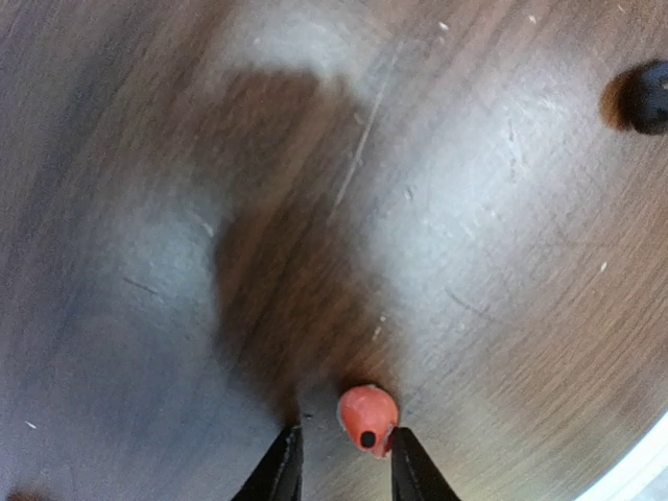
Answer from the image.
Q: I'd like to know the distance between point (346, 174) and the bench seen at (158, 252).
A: 43 mm
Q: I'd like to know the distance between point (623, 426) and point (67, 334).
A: 238 mm
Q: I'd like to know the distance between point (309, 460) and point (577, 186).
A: 111 mm
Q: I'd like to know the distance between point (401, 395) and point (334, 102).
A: 75 mm
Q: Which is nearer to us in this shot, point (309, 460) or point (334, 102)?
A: Point (334, 102)
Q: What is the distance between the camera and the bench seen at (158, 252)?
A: 68 mm
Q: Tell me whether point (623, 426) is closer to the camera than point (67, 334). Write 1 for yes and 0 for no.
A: 0
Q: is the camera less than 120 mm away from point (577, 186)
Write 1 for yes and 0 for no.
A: 1
